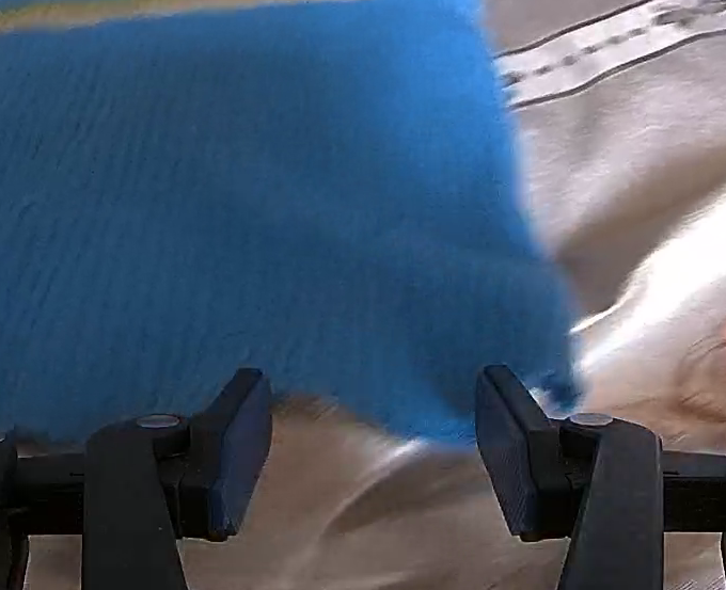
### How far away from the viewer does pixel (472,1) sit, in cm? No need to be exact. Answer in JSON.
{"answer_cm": 30}

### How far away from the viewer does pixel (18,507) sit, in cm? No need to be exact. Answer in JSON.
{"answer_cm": 8}

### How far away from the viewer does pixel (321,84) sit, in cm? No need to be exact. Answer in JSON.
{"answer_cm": 27}

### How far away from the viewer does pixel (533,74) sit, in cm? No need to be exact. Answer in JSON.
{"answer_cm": 28}

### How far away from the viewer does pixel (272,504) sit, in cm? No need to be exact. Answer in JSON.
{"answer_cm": 19}

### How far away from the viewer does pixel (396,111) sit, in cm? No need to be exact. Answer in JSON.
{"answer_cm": 26}

